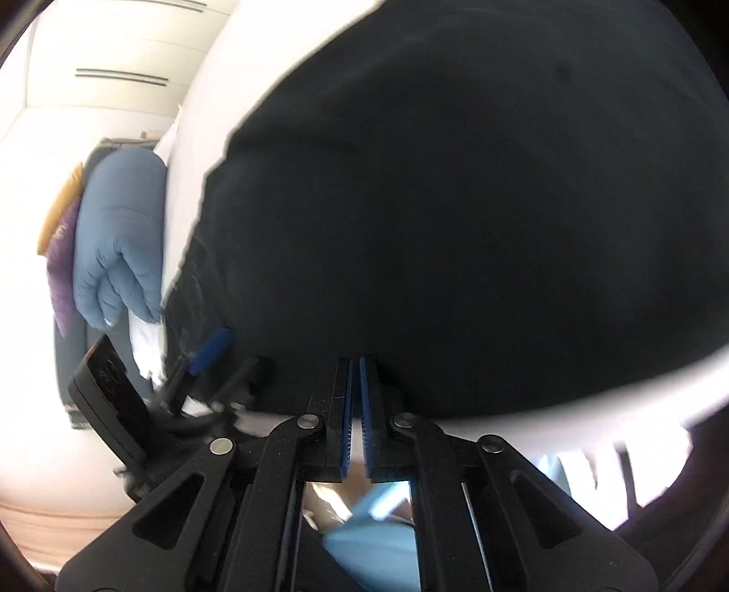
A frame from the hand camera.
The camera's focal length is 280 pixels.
> Give me the range from the camera to point (495,267). A rough figure will do. Write numbers in words.
Ten centimetres.
> I'd like the distance from the camera to point (433,358). A rough figure will do. Write numbers in words.
Twelve centimetres.
> Estimate the camera's range to point (362,291). A rough figure will do. Write numbers in words.
Thirteen centimetres.
> Depth-wise, which is further back, point (287,242) or point (153,160)?
Point (153,160).
> 10 centimetres — is point (385,108) closer than that to the camera? Answer yes or no.
No.
